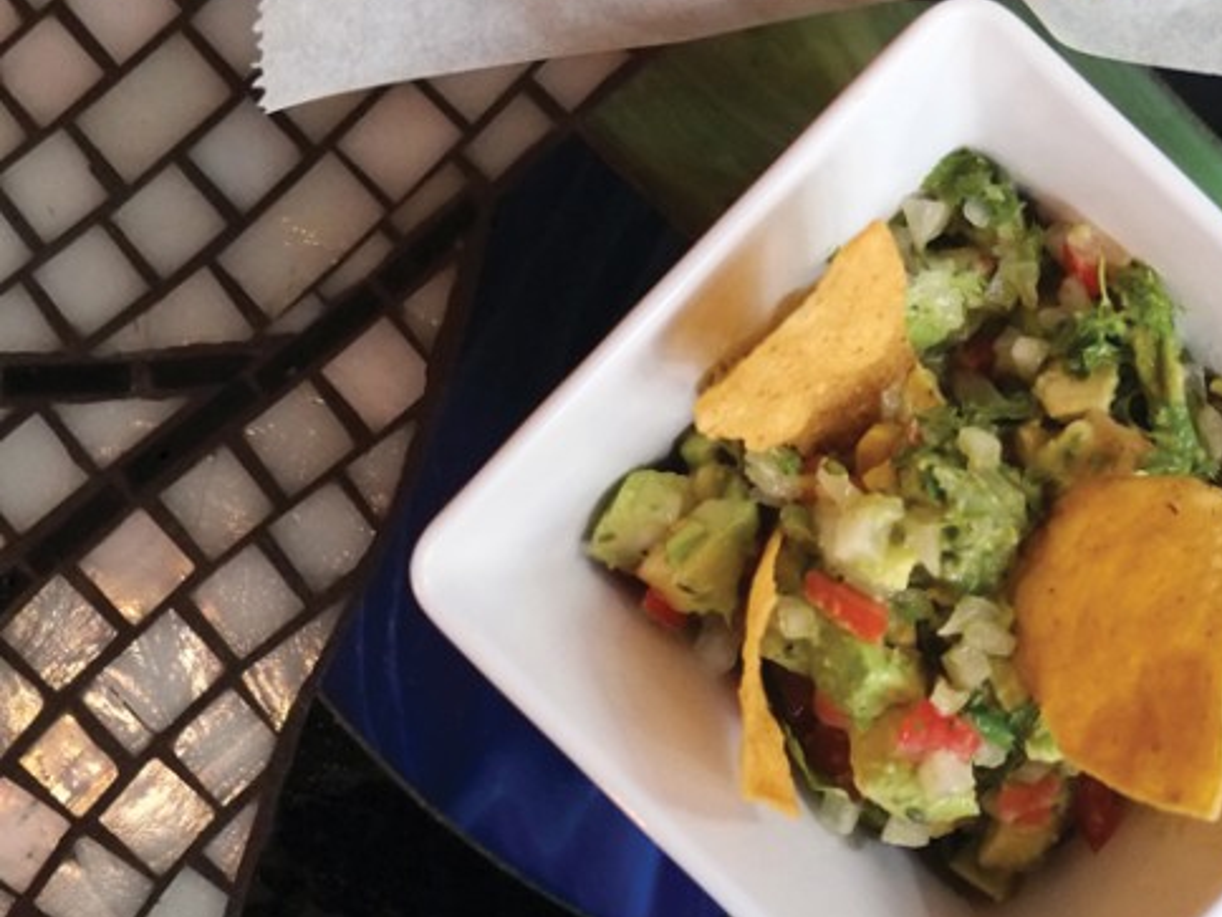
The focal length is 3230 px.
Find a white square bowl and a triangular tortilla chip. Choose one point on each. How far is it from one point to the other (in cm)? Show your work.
White square bowl: pixel (682, 718), depth ≈ 63.8 cm
Triangular tortilla chip: pixel (819, 357), depth ≈ 61.3 cm
Difference across the image ≈ 7.9 cm
Depth difference = 63.8 - 61.3 = 2.5 cm
Total distance = √(difference across the image² + depth difference²) = √(7.9² + 2.5²) = 8.3 cm
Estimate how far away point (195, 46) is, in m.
0.70
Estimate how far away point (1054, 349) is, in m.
0.65
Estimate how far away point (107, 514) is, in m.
0.70
